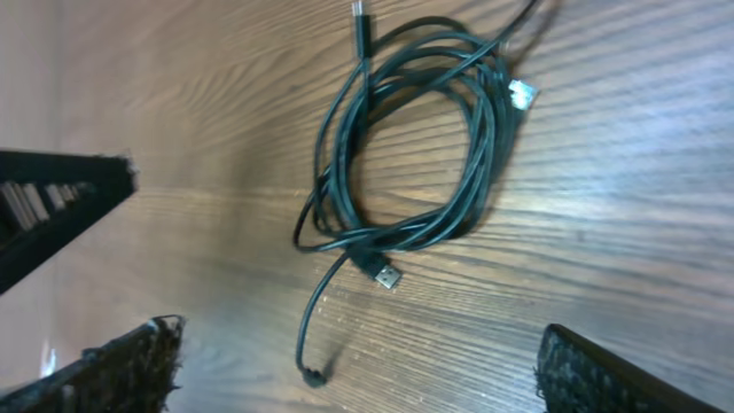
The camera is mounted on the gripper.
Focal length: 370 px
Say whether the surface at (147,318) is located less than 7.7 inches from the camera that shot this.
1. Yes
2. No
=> 2
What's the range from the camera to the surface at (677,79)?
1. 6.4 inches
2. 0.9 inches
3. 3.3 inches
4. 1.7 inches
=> 1
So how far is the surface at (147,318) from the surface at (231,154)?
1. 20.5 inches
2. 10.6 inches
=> 2
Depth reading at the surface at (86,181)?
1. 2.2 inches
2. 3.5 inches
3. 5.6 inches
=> 3
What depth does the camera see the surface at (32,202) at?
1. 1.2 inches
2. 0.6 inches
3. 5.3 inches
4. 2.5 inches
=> 3
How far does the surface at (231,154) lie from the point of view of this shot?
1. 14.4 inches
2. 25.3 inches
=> 1
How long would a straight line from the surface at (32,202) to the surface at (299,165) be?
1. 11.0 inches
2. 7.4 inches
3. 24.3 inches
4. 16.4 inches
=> 2
